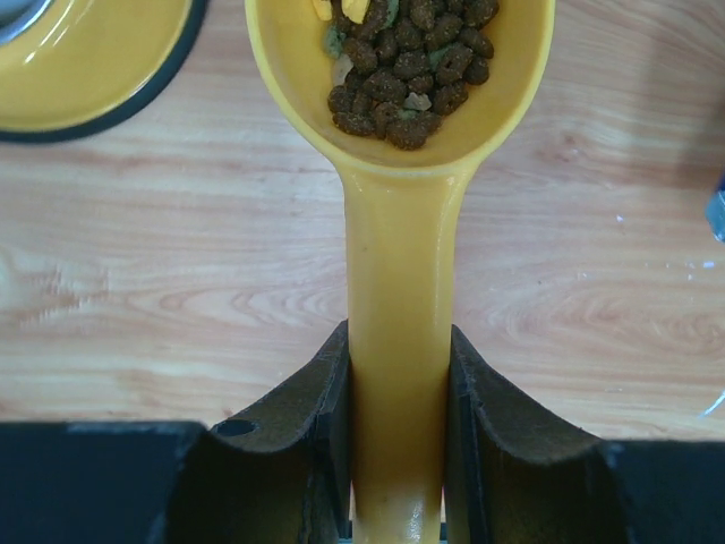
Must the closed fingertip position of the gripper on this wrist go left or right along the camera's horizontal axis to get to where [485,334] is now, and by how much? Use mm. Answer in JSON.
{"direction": "right", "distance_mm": 68}

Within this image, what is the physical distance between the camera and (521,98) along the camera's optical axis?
0.095 meters

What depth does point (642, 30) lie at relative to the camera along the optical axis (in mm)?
254

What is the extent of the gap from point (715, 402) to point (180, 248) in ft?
1.226

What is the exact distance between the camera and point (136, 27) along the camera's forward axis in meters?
0.255

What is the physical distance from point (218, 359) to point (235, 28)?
0.194 metres

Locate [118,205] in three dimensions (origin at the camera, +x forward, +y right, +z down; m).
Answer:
(0.292, -0.139, -0.038)

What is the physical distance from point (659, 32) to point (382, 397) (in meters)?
0.269

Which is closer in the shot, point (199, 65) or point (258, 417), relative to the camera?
point (258, 417)

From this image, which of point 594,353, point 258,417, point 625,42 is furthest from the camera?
point 594,353

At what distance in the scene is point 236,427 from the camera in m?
0.077

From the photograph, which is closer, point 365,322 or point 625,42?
point 365,322

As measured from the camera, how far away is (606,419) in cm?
32.9

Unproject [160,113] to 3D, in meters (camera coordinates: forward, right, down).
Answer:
(0.276, -0.109, -0.086)

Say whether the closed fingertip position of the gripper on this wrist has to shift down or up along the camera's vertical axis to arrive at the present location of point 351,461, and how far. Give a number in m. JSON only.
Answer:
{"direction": "down", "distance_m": 0.024}

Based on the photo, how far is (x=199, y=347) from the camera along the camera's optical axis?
0.318 meters

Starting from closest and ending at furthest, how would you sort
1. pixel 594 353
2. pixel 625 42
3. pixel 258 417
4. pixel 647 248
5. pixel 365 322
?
pixel 258 417 → pixel 365 322 → pixel 625 42 → pixel 647 248 → pixel 594 353

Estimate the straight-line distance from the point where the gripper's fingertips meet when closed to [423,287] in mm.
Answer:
49

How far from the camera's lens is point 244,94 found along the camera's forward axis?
272 mm

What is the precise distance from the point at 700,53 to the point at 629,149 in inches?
2.44

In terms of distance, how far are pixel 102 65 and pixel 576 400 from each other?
346 millimetres

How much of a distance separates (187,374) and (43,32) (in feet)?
0.653

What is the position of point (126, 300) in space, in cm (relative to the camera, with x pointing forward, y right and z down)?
(31.0, -14.2, 1.8)

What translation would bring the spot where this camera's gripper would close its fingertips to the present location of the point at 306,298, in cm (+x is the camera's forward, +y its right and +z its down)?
(15.8, -4.6, -0.2)

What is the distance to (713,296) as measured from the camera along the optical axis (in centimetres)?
30.0

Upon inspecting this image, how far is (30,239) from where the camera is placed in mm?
299
